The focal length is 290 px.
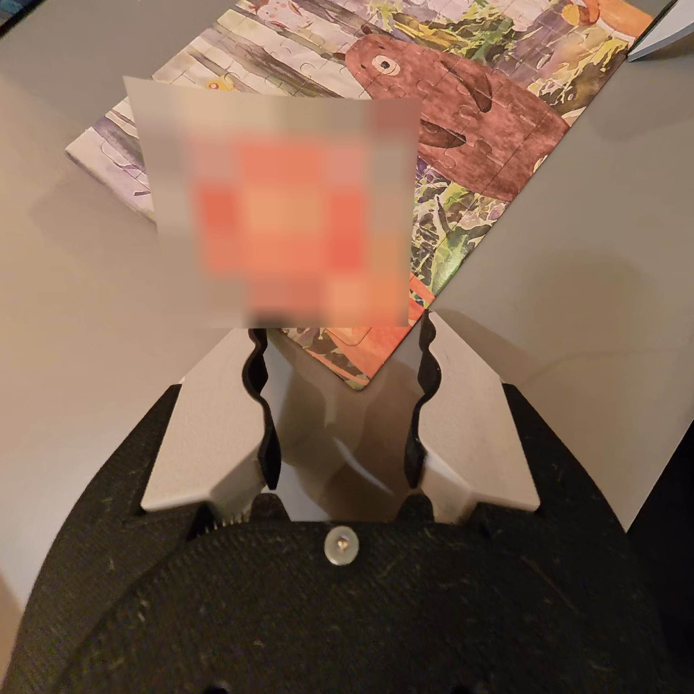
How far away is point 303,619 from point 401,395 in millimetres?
107

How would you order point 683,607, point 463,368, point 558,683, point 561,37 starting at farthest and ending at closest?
point 561,37
point 683,607
point 463,368
point 558,683

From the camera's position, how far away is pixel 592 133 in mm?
170

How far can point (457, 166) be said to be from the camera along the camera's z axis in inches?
6.53

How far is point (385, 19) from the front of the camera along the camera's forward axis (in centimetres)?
18.6

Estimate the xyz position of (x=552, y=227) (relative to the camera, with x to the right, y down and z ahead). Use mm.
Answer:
(112, -65, 159)

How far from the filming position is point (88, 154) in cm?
16.8

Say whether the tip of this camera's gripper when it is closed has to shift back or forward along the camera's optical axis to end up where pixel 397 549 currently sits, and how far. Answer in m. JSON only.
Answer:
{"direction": "back", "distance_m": 0.103}

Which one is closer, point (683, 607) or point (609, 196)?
point (683, 607)

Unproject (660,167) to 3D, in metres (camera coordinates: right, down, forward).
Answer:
(0.178, -0.102, 0.166)

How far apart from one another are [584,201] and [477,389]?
0.492ft

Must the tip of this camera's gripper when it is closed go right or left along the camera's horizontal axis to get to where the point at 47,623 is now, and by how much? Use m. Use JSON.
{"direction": "left", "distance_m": 0.046}

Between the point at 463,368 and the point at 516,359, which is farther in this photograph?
the point at 516,359

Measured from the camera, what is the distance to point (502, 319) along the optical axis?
14.9cm

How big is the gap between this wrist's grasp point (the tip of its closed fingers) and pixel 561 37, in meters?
0.226

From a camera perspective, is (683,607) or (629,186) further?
(629,186)

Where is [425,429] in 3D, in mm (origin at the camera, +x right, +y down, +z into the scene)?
(20, 21, 76)

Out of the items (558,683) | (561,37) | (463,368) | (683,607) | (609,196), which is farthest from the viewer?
(561,37)

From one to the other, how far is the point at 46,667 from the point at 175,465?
0.032m

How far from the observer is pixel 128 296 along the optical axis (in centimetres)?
15.2

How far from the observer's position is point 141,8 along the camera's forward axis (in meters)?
0.188

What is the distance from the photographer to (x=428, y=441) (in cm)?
7.3

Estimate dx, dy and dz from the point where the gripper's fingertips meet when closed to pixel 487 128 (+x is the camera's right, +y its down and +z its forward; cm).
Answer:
(8.2, -11.3, 1.8)

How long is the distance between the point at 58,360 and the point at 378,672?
0.612 ft

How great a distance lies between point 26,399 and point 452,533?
196 millimetres

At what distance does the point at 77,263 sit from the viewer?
0.509 feet

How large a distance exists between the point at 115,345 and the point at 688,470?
0.281 m
